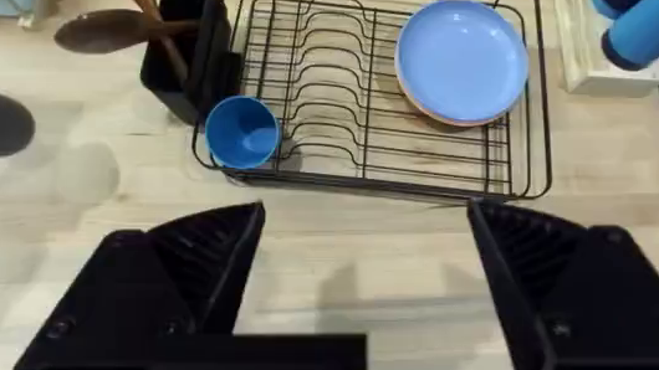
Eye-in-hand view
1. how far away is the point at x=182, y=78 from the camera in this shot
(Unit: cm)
The depth is 52.7 cm.
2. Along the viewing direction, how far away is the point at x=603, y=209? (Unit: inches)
Estimated at 23.1 in.
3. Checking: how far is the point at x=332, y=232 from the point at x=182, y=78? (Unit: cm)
About 25.3 cm.
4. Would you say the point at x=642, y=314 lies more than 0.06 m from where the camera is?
Yep.
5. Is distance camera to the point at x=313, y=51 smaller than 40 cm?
Nope.
